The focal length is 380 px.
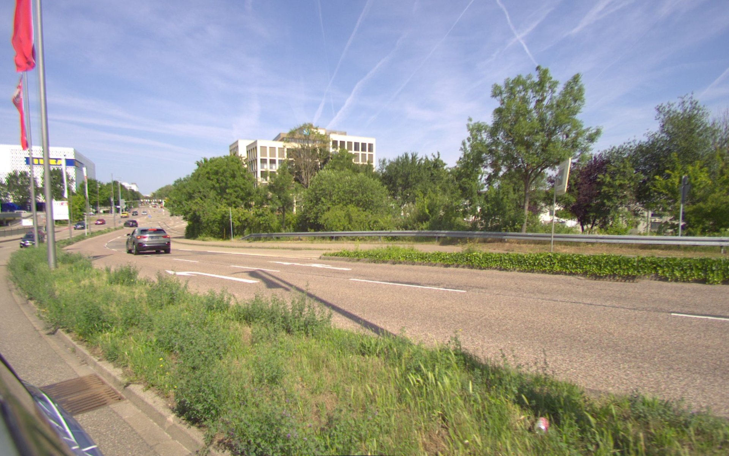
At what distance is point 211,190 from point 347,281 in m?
55.1

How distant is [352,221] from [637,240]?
55.1 feet

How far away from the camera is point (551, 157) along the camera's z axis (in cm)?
1578

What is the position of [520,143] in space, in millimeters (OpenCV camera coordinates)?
(7092, -3517, 16578)

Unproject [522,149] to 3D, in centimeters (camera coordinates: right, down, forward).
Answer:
(696, -317, 1608)

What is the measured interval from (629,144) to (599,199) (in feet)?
17.1

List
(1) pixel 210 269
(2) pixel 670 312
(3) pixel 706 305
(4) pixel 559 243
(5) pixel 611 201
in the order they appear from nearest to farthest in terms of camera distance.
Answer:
(2) pixel 670 312 → (3) pixel 706 305 → (1) pixel 210 269 → (4) pixel 559 243 → (5) pixel 611 201

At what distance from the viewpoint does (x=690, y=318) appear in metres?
4.98

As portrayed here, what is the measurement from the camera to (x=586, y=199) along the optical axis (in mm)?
35179

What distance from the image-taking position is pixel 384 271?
38.3ft

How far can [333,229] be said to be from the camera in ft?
88.2

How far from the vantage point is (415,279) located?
31.4 feet

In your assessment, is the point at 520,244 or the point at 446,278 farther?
the point at 520,244

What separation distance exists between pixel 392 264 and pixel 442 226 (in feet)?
37.1

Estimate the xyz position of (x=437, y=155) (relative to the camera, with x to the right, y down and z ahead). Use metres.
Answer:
(10.13, -8.84, 48.51)

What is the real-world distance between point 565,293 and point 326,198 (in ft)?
91.3

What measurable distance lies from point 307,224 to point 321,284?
29639mm

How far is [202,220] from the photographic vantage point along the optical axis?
49585 millimetres

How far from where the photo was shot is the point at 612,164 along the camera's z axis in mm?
35044

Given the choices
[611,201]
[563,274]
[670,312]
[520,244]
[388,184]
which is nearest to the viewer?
[670,312]

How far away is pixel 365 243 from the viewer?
24.7 metres

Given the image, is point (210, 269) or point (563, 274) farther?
point (210, 269)

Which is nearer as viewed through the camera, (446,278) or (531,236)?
(446,278)
